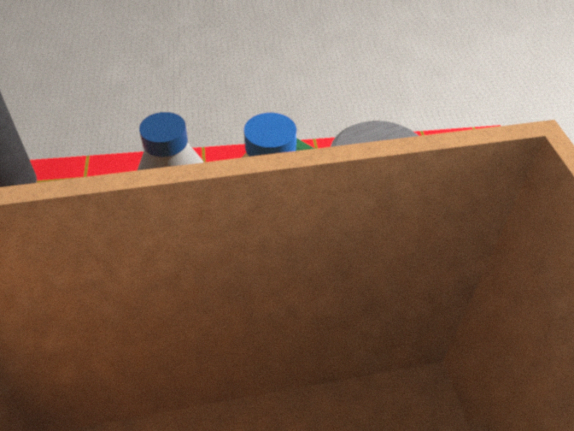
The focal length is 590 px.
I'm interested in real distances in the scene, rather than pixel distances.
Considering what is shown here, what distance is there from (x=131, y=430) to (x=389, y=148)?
265mm

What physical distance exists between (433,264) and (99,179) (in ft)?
0.608

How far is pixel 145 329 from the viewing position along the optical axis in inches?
12.69

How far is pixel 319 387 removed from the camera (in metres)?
0.416

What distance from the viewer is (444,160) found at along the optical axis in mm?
266

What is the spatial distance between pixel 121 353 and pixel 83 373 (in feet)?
0.095

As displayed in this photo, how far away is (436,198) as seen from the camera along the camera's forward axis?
0.286 metres

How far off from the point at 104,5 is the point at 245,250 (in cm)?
250.7

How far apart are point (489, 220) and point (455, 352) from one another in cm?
13.4

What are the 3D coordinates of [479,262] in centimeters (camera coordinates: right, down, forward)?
(11.0, 2.7, 33.7)

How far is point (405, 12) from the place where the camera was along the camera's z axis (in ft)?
8.212

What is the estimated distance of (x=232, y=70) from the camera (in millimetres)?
2213

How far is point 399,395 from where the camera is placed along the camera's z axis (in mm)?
413

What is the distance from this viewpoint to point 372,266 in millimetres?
319

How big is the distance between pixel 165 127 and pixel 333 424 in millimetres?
227

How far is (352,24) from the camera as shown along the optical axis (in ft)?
7.989

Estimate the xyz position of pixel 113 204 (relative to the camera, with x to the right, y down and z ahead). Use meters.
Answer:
(-0.073, -0.004, 0.247)

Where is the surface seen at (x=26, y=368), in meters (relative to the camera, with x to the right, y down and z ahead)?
(-0.144, 0.084, 0.328)
